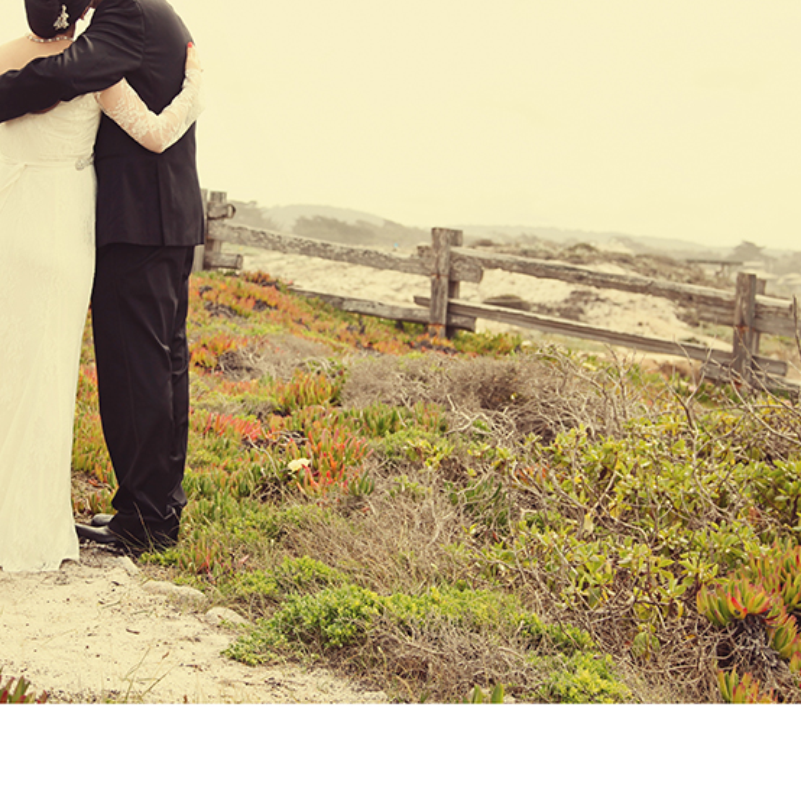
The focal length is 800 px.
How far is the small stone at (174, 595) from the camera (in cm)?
311.7
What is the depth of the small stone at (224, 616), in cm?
297.9
